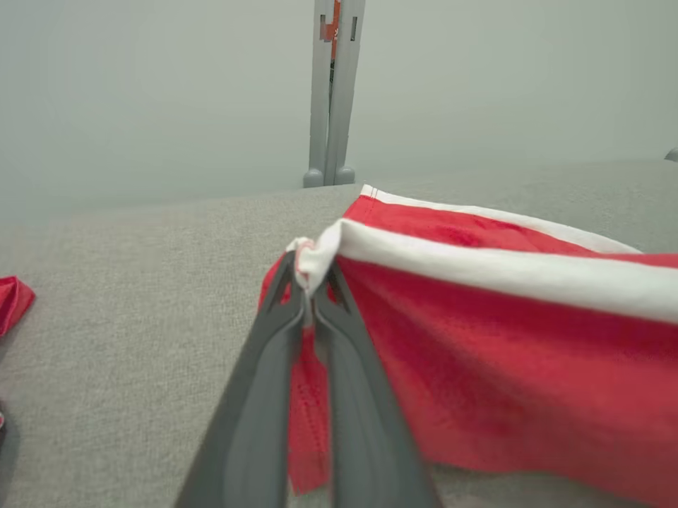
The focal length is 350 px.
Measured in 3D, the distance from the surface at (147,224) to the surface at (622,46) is 924mm.
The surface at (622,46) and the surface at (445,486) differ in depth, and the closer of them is the surface at (445,486).
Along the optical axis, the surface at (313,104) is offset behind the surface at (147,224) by 293mm.
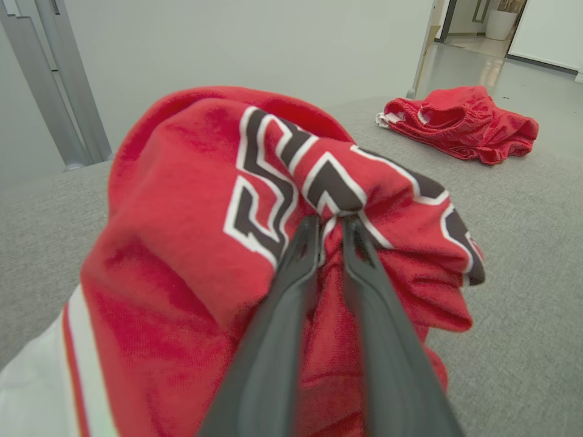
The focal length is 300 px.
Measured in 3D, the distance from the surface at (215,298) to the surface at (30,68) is 565mm.
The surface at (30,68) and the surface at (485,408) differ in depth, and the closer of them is the surface at (485,408).
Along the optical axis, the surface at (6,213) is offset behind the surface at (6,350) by 84mm.
